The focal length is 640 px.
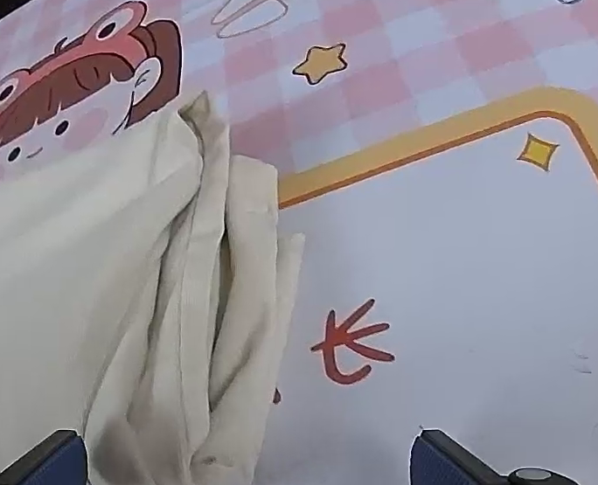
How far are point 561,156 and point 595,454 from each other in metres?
0.10

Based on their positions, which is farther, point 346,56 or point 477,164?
point 346,56

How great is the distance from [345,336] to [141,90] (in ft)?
0.65

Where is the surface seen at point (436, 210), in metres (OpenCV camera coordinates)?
(0.046, -0.011, 0.218)

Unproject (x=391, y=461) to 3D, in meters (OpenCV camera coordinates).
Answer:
(0.027, 0.061, 0.176)

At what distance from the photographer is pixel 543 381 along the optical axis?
0.17 meters

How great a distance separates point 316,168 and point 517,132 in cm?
7.7

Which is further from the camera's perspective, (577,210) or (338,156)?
(338,156)

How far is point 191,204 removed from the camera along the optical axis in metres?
0.18

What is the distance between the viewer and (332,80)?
0.906ft

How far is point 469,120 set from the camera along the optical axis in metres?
0.23

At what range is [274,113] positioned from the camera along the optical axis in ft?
0.92

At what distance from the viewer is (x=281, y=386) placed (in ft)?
0.67

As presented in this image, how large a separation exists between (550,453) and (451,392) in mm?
34

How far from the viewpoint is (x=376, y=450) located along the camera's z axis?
0.18 metres

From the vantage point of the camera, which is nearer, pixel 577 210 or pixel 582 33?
pixel 577 210

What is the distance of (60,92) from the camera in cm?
37.7
